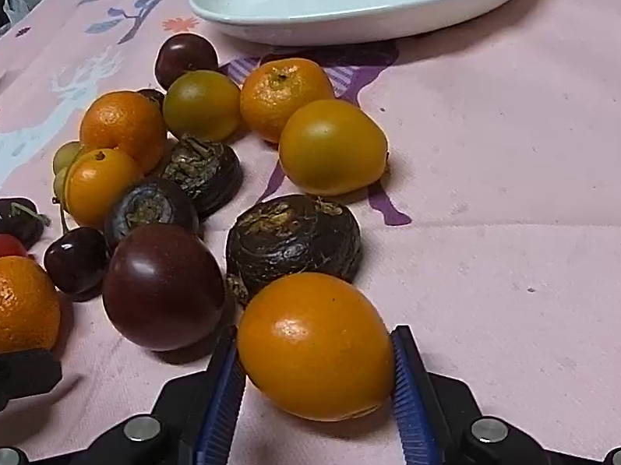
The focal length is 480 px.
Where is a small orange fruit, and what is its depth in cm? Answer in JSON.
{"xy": [312, 339], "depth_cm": 10.3}
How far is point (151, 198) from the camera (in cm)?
17.6
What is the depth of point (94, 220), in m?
0.185
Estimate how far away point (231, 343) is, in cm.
11.3
